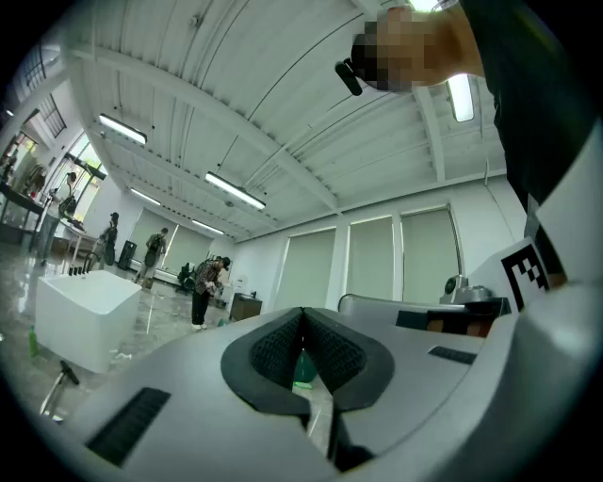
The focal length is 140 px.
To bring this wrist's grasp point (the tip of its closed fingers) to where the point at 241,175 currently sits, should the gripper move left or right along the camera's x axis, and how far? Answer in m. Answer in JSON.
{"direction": "left", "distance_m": 1.145}

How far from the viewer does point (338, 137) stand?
1.51m

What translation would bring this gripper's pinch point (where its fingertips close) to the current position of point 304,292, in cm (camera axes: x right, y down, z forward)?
(4.8, 107.4, 276.9)

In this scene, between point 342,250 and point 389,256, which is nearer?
point 389,256

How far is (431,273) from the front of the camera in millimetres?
1540

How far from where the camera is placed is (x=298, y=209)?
3232 millimetres

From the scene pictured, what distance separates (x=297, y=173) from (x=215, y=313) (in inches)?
166.28

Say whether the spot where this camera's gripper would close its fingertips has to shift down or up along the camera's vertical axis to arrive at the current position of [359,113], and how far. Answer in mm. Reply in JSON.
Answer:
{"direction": "up", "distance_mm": 1378}

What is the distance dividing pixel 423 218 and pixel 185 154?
169.21 inches

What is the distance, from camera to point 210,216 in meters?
4.46

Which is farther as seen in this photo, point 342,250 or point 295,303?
point 295,303

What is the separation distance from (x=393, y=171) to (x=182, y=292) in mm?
7042

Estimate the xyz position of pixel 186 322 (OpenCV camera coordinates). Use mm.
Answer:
(-2349, 1702, 2166)

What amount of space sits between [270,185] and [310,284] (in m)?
2.13

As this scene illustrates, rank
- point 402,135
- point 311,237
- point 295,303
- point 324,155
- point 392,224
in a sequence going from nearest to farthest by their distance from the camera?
1. point 402,135
2. point 324,155
3. point 392,224
4. point 295,303
5. point 311,237

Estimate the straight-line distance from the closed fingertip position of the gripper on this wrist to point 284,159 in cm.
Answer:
207.3

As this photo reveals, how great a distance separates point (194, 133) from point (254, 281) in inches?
152.41

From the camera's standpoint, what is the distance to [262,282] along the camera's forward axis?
150.38 inches

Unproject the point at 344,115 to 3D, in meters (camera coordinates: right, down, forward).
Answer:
(0.458, -1.344, 1.227)

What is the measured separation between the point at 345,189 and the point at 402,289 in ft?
6.02

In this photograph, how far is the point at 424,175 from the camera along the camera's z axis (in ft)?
5.28

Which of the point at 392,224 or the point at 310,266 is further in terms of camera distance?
the point at 310,266

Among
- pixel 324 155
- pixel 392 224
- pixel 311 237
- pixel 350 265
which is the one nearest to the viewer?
pixel 324 155

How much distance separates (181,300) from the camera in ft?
10.86

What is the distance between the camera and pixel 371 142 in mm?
1452

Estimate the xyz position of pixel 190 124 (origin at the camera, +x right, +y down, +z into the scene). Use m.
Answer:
(-1.637, -1.683, 1.431)

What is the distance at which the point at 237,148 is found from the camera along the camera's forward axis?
6.068ft
